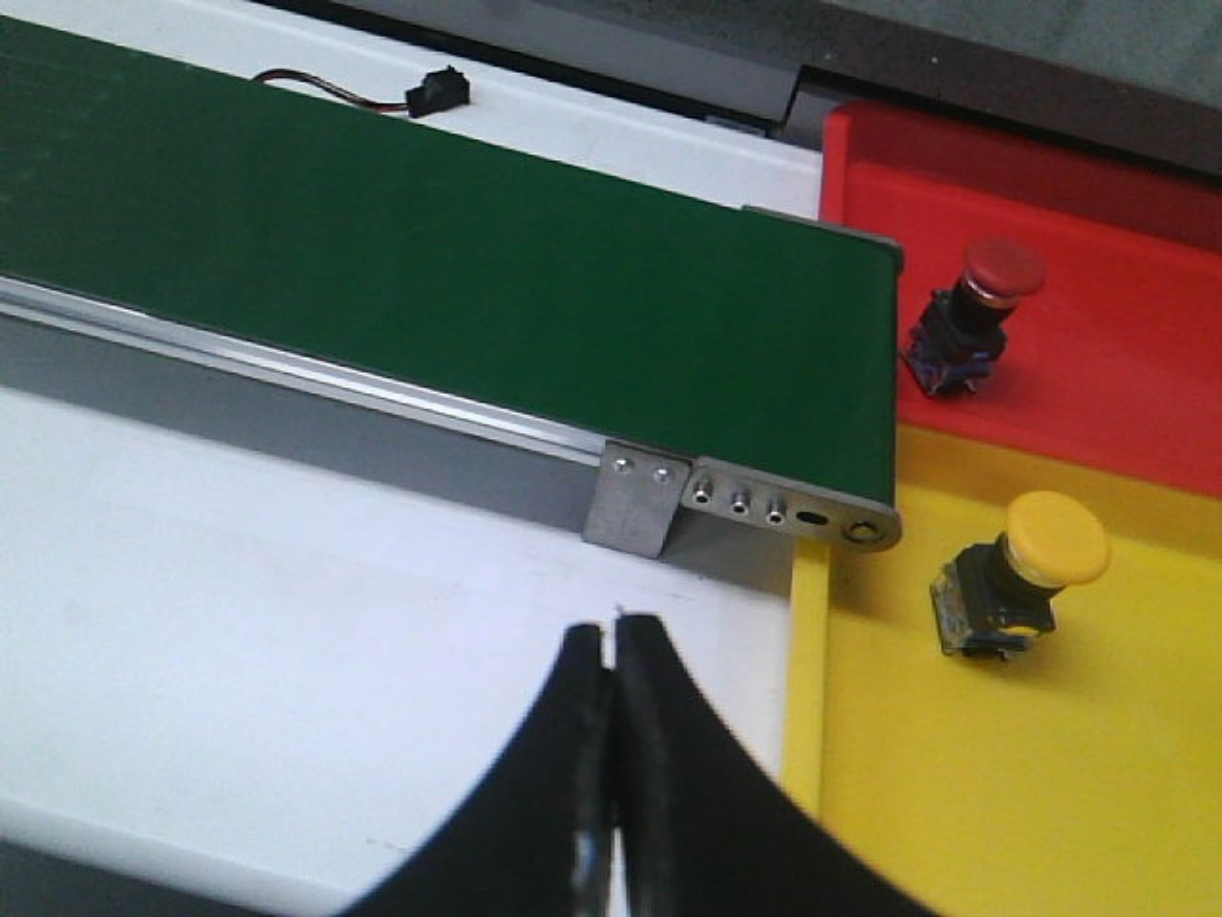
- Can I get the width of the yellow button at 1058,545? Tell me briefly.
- Maybe 35 millimeters.
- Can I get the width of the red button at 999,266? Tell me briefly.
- Maybe 35 millimeters.
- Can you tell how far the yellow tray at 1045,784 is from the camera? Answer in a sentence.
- It's 358 millimeters away.
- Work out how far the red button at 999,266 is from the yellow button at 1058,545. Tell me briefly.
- Just about 146 millimeters.
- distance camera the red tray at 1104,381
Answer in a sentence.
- I'd say 498 millimeters.
